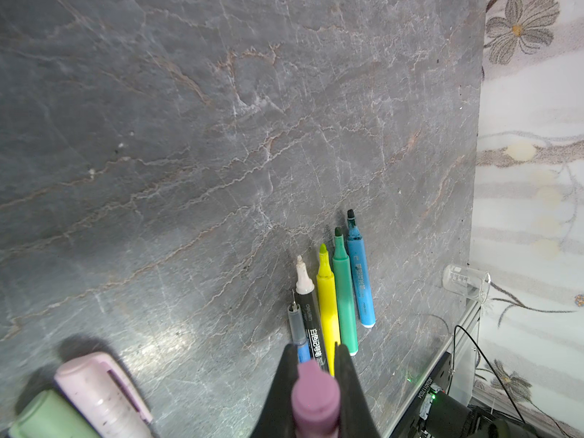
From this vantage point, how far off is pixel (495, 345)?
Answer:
Around 568 millimeters.
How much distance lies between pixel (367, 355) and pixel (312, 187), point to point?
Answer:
About 202 millimeters apart.
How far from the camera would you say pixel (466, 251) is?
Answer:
About 456 millimeters.
